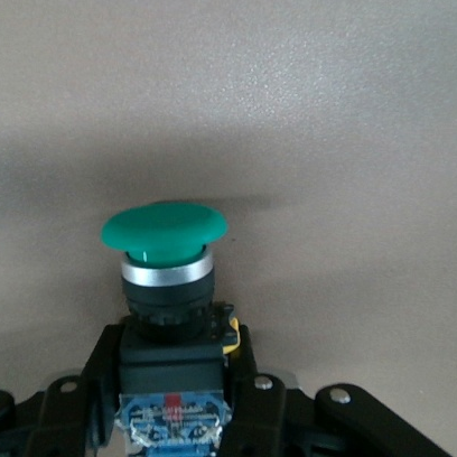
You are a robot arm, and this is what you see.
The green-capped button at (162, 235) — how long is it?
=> 3.9cm
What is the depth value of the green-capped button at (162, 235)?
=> 13.7cm
